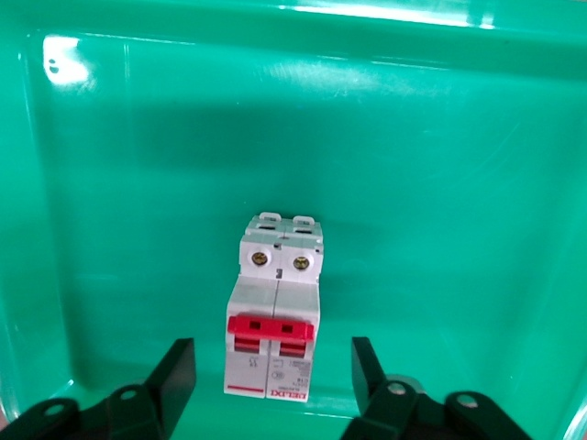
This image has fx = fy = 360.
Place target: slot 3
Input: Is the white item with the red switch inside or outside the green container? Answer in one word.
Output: Inside
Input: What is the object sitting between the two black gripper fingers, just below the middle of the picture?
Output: A circuit breaker
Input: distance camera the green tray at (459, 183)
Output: 17.9 centimeters
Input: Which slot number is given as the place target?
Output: Slot 3
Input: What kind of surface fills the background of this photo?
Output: The background is the smooth, shiny green inside of a tray or bin.
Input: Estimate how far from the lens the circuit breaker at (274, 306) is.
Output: 13.7 centimeters
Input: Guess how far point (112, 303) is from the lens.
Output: 21.2 centimeters
